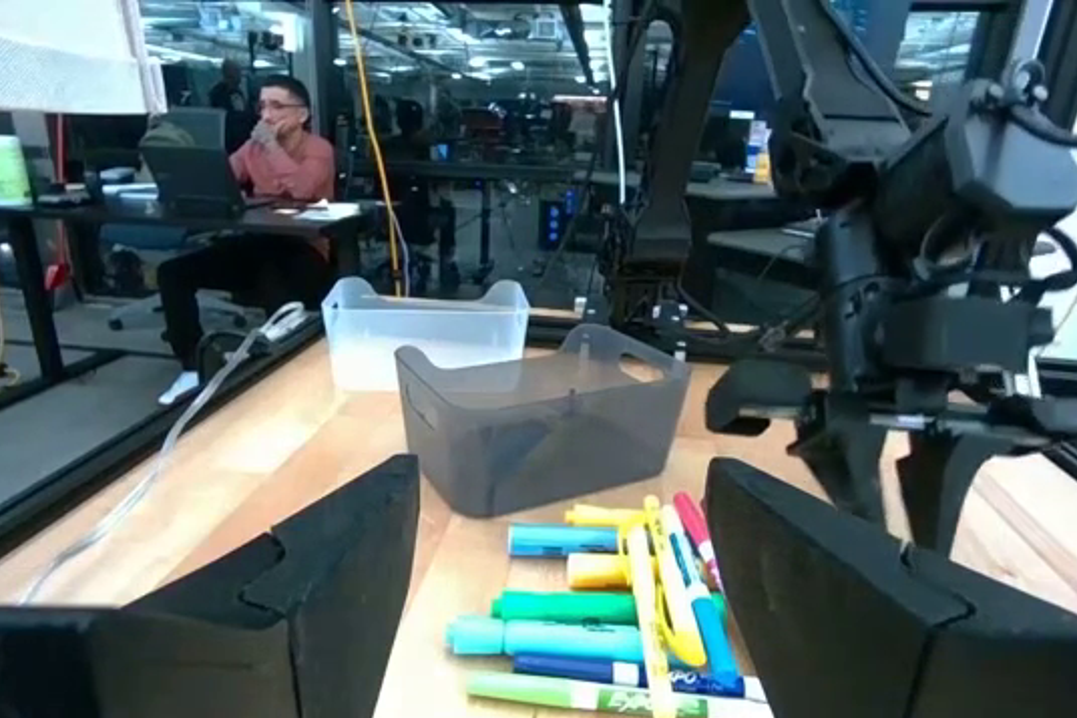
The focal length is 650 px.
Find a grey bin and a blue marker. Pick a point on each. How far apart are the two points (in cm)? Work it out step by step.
Grey bin: pixel (535, 431), depth: about 41.7 cm
Blue marker: pixel (535, 542), depth: about 38.8 cm
Offset in the image plane: about 6.3 cm
Depth offset = 41.7 - 38.8 = 2.9 cm
Straight-line distance = sqrt(offset in the image plane^2 + depth offset^2) = sqrt(6.3^2 + 2.9^2) = 6.9 cm
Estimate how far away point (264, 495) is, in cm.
44.1
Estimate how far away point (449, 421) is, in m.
0.406
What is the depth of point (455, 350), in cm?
62.5
